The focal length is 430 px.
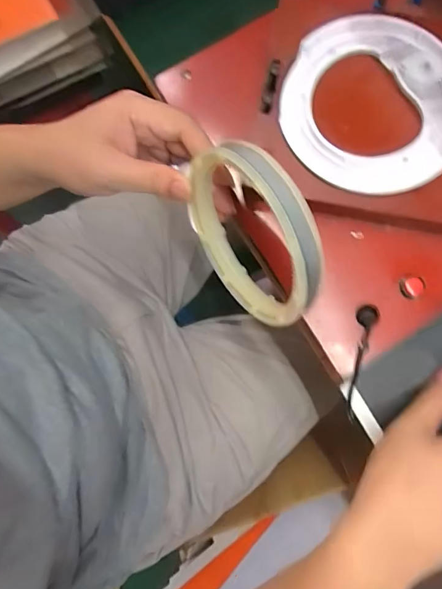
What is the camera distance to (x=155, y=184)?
12.21 inches

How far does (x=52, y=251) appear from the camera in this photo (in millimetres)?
536

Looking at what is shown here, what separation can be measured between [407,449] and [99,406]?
277mm

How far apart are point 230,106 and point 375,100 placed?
0.399 ft

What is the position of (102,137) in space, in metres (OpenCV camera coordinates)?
(-0.085, -0.115, 0.317)

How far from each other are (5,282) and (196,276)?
24.0 centimetres

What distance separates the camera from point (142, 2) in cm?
38.2

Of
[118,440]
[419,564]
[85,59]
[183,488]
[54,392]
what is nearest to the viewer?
[419,564]

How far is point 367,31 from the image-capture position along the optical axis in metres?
0.295

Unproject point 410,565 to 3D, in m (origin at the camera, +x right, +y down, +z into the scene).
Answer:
(0.118, 0.166, 0.271)

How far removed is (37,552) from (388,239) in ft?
1.013

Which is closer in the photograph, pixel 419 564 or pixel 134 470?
pixel 419 564

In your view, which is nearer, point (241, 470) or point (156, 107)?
point (156, 107)

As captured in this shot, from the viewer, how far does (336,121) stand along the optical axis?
305 millimetres

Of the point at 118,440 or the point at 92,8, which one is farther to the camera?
the point at 92,8

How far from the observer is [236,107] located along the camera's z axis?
0.352 metres

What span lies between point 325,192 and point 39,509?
0.291 metres

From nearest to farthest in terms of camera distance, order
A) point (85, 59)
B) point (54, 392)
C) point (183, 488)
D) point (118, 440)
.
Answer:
point (54, 392)
point (118, 440)
point (183, 488)
point (85, 59)

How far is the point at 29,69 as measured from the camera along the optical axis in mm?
533

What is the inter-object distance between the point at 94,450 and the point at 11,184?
237 millimetres

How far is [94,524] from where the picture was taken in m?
0.446

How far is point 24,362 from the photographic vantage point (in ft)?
1.316

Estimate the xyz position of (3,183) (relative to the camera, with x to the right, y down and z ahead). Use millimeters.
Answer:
(-167, -88, 351)
